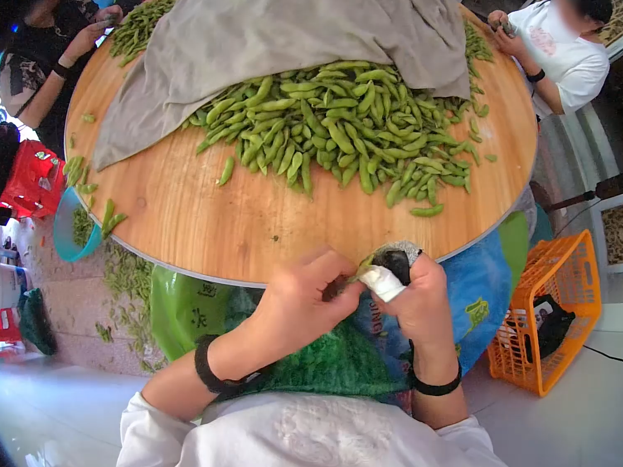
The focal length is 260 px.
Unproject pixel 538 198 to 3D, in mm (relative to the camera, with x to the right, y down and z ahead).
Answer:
(1255, -223, 995)

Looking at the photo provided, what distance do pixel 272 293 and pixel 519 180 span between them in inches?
17.35

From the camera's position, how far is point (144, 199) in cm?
28.1

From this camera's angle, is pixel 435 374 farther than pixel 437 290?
Yes

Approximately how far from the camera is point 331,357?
0.288m

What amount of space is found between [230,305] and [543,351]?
0.794m

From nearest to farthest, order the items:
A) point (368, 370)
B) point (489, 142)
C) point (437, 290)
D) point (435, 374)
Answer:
point (437, 290) → point (435, 374) → point (368, 370) → point (489, 142)

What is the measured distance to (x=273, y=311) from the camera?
200mm

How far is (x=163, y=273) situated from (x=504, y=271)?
0.586m

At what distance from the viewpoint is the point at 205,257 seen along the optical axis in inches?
10.84

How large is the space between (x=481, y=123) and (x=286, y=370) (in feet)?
1.638

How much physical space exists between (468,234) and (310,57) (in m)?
0.307

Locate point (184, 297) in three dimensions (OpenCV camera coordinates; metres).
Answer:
(-0.189, 0.091, 0.334)

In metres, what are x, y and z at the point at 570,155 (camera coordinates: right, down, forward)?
(1.639, -0.557, 0.925)

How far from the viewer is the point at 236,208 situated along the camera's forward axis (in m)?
0.288

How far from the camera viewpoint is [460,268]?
361 mm

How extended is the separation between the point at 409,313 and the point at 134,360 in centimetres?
125.9

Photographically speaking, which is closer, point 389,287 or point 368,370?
point 389,287

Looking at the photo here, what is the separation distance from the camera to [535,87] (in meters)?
0.442

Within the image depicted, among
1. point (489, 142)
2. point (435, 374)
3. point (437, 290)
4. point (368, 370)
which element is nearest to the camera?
point (437, 290)

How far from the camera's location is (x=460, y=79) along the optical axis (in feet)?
0.972

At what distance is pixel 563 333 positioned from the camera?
412 millimetres

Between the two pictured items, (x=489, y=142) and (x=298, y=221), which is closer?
(x=298, y=221)
